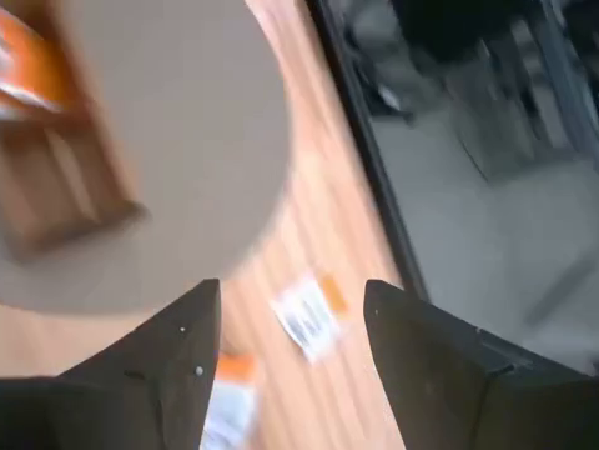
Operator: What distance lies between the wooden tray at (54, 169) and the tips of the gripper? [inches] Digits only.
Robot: 9.6
